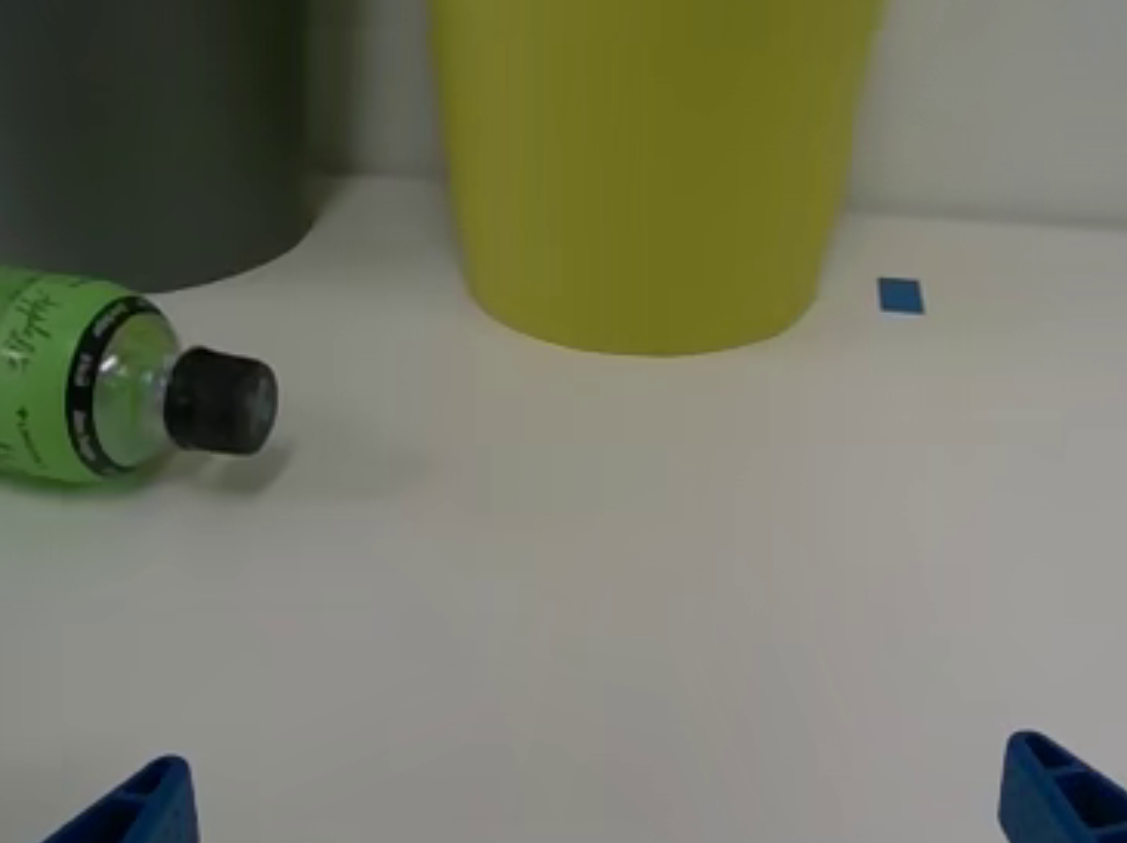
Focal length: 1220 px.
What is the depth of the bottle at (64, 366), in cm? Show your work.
Physical size ≈ 6.2 cm
Endpoints: (48, 481), (78, 279)
Size in the image = sqrt((78 - 48)^2 + (481 - 279)^2) = 204 px
Distance = focal length * physical size / size in the image = 1220 * 6.2 / 204 = 37.1 cm
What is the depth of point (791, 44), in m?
0.42
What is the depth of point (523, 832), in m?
0.28
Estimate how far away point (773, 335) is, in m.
0.50
